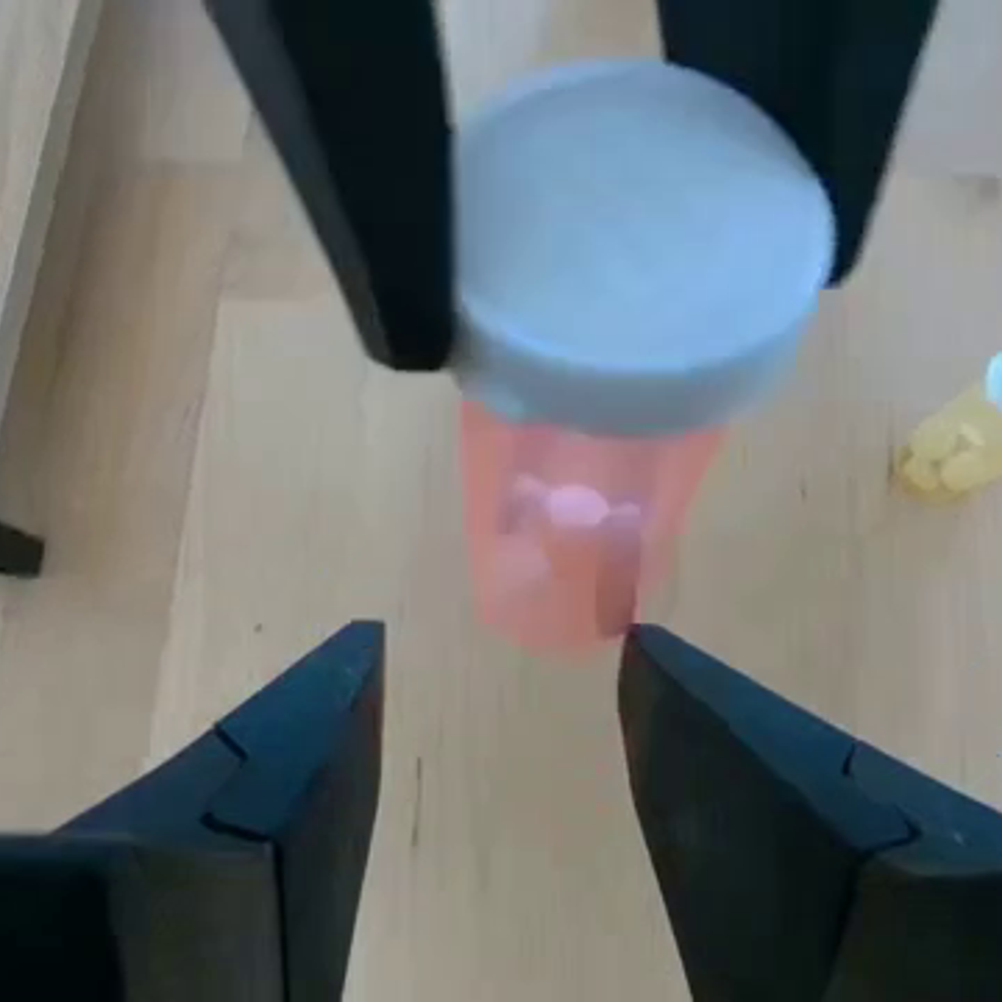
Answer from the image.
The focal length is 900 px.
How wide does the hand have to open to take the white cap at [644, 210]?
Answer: That'd be about 2.5 centimeters.
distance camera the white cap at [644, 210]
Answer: About 6.2 centimeters from the camera.
